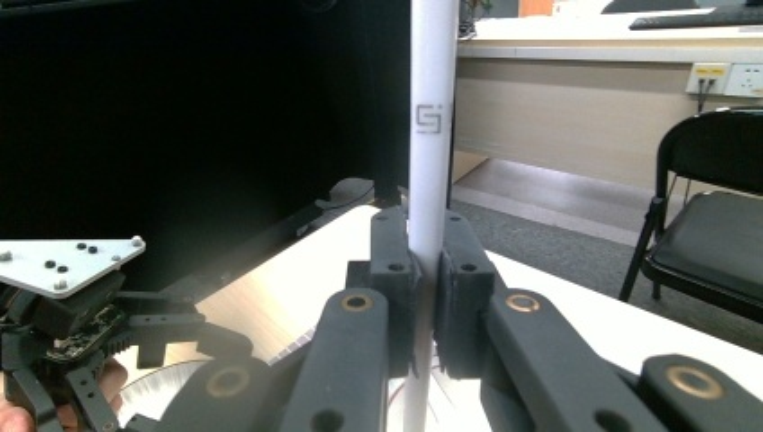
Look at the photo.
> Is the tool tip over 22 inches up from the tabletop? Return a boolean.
false
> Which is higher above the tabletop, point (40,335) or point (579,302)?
point (40,335)
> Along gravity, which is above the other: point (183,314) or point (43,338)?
point (43,338)
